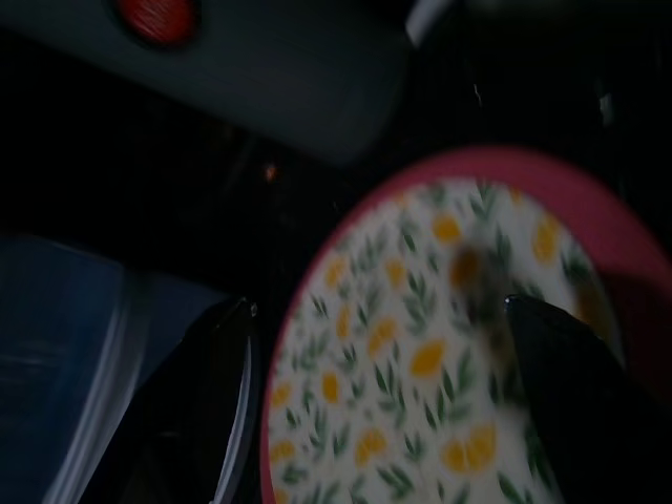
Depth estimate for the spot at pixel (286,164), please. A rough figure will do. Tell me briefly.
Answer: Approximately 0.41 m.
How distant is the spot at pixel (286,164) from the spot at pixel (643,347)? A rough figure will do. Tell me briefly.
Answer: About 0.34 m, straight-line.
Relative to the camera, is the spot at pixel (479,276) farther off than the spot at pixel (643,347)? Reply YES or NO.
Answer: YES.
Between the spot at pixel (366,248) and the spot at pixel (455,190), what's closest to the camera? Tell me briefly.
Answer: The spot at pixel (455,190) is the nearer one.
At what distance from the camera does the spot at pixel (501,428) appear? A rough figure will do. Tell me briefly.
Answer: Around 0.15 m.
how far is it the spot at pixel (501,428) to the spot at pixel (455,190)
A rough figure will do. Tell me briefly.
Answer: ~0.10 m
Can you tell how far the spot at pixel (349,269) is from the camera? A rough figure will do. Tell me briefly.
Answer: The depth is 0.24 m.
